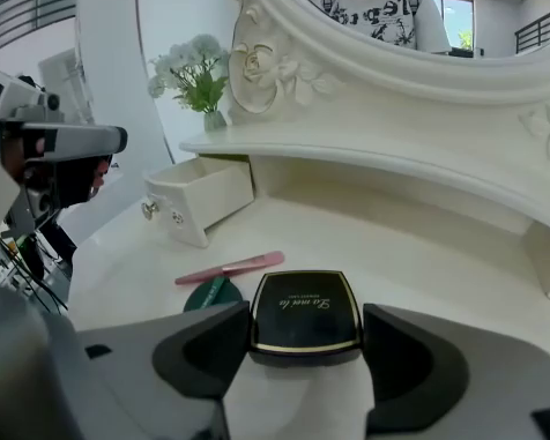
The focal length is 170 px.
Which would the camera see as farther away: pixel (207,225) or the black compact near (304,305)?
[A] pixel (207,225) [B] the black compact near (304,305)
[A]
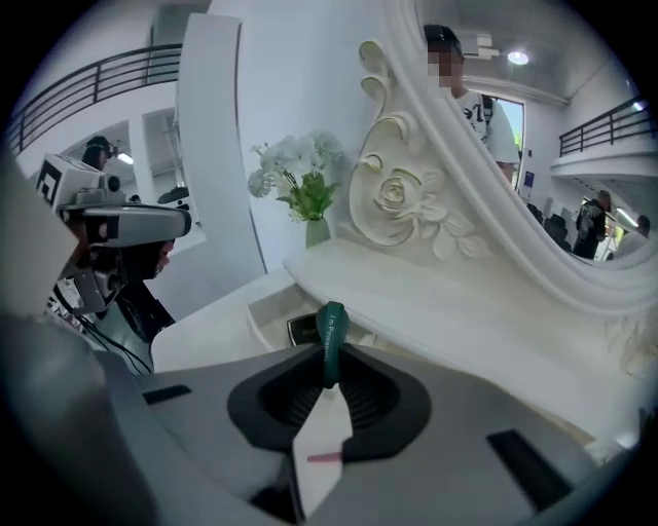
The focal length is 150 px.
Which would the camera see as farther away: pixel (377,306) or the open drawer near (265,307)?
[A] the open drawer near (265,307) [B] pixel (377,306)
[A]
